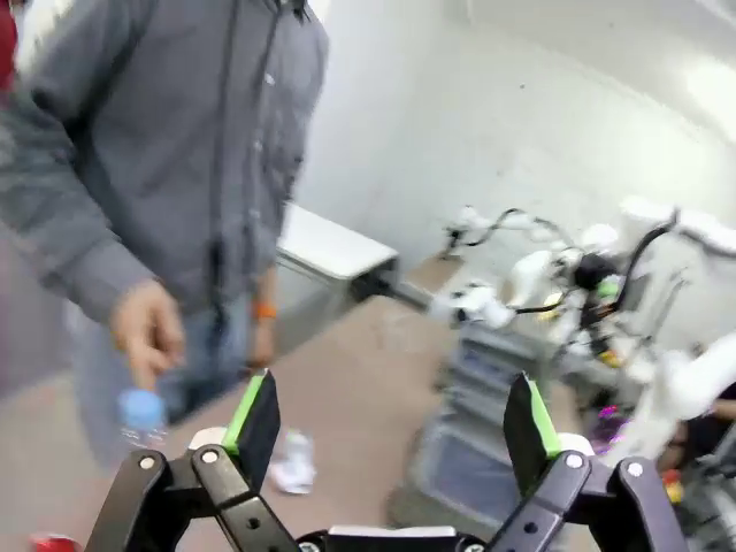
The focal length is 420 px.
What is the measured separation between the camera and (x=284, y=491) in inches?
18.66

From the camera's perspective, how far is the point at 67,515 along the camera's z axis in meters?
0.314

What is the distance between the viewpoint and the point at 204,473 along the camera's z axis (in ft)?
0.289

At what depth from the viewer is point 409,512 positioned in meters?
0.459

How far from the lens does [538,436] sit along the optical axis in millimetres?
103

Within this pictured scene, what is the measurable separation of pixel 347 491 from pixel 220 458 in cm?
47.5

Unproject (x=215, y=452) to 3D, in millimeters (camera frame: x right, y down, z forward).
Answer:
(-36, 42, 95)

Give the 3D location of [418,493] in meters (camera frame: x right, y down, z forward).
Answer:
(0.069, 0.249, 0.454)

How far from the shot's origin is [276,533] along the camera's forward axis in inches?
2.93

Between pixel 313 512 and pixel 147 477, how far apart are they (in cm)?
43.9

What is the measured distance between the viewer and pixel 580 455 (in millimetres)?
88

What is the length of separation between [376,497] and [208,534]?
0.230 metres

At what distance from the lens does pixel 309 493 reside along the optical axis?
48.5 cm

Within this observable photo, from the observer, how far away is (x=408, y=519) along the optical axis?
461 mm

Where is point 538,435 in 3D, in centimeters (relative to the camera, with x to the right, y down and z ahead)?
(4.9, 4.1, 10.3)
